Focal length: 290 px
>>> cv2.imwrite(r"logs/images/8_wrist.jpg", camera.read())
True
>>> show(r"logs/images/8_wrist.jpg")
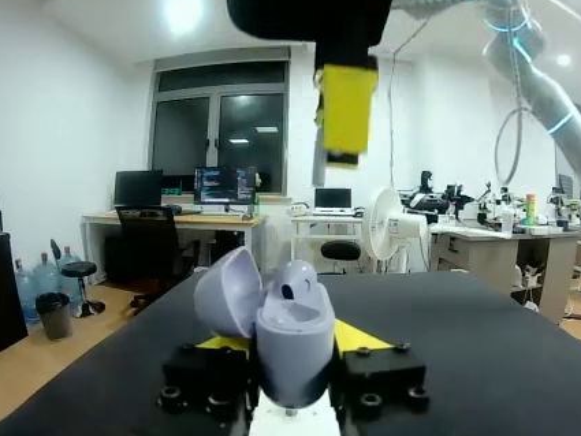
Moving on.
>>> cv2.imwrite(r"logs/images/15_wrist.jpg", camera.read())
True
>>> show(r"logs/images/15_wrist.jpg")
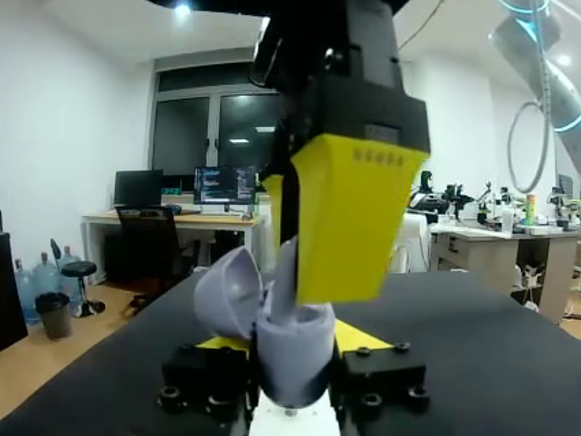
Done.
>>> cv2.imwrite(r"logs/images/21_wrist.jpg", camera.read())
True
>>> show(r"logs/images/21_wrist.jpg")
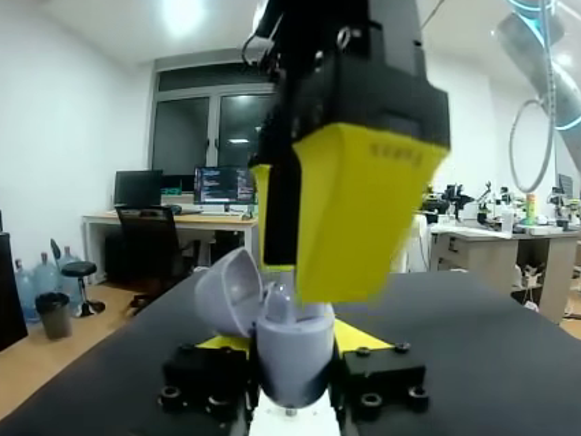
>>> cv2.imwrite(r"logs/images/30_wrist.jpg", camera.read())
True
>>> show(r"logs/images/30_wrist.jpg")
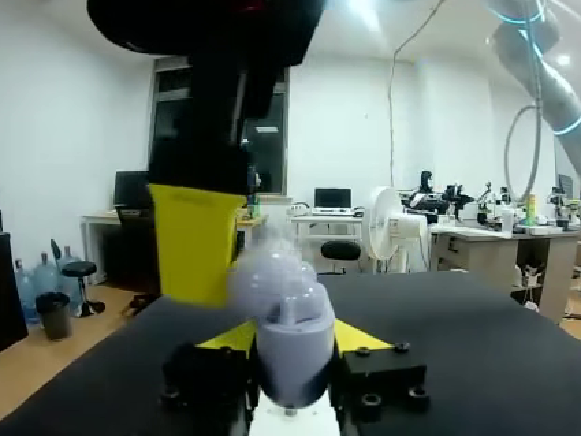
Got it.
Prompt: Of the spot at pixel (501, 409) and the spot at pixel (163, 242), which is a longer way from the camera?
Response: The spot at pixel (501, 409)

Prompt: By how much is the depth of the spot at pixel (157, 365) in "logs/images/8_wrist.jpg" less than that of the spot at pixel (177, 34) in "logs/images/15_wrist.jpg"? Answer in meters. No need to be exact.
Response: 2.0 m

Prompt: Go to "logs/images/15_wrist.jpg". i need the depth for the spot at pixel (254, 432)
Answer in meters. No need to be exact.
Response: 0.2 m

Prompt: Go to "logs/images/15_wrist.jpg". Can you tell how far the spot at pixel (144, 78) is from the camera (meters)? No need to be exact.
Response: 2.9 m

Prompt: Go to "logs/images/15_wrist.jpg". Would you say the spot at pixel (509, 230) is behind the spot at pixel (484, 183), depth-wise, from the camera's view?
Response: No

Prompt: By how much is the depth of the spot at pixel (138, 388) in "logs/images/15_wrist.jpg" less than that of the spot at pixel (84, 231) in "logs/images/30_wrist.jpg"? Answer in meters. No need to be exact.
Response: 2.1 m

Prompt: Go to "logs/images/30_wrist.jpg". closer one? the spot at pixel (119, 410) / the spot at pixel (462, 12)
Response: The spot at pixel (119, 410)

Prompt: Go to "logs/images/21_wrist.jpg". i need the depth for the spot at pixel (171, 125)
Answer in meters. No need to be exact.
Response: 3.1 m

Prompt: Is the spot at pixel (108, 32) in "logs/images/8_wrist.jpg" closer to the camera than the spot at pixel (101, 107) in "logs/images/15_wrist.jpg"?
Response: Yes

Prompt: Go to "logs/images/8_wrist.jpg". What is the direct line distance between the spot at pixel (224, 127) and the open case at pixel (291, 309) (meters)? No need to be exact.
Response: 3.2 m

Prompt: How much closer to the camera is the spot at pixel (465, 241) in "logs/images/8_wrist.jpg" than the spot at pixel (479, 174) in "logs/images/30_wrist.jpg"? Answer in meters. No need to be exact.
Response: 1.2 m

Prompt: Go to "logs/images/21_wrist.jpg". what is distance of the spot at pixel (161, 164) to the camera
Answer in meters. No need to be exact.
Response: 3.2 m

